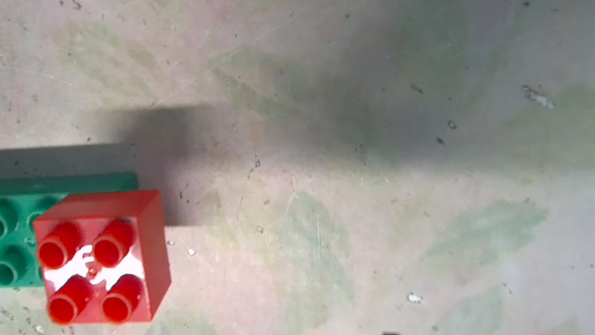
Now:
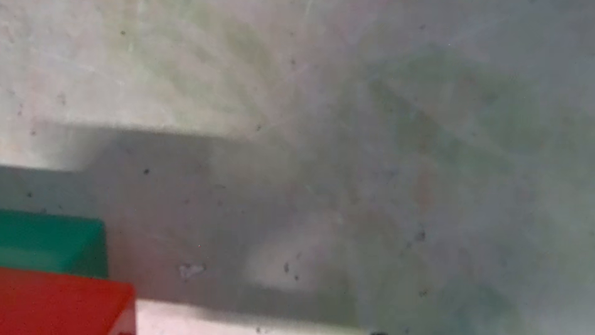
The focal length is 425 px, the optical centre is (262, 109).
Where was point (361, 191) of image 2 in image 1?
[218, 138]
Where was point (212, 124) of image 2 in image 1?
[126, 105]
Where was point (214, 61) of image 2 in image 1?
[123, 66]
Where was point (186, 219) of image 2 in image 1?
[115, 168]
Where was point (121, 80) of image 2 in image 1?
[70, 83]
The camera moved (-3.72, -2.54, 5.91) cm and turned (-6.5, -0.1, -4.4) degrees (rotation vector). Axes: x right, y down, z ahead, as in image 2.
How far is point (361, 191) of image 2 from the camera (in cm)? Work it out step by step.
In image 1: (218, 138)
Lens distortion: small
Without the rotation = (218, 138) rotated by (6.5, 0.1, 4.4) degrees = (219, 86)
Parallax in x = 219 - 361 = -142 px
Pixels from centre = 219 - 262 = -43 px
Depth = (focal length × move right - pixels from centre × move ahead) / parallax = (425 × (-3.72) - (-43) × 5.91) / (-142) = (-1581 - (-254.13)) / (-142) = -1326.87 / (-142) = 9.3 cm
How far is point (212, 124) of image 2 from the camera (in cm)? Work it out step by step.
In image 1: (126, 105)
Lens distortion: small
Without the rotation = (126, 105) rotated by (6.5, 0.1, 4.4) degrees = (128, 46)
Parallax in x = 128 - 212 = -84 px
Pixels from centre = 128 - 262 = -134 px
Depth = (focal length × move right - pixels from centre × move ahead) / parallax = (425 × (-3.72) - (-134) × 5.91) / (-84) = (-1581 - (-791.94)) / (-84) = -789.06 / (-84) = 9.4 cm
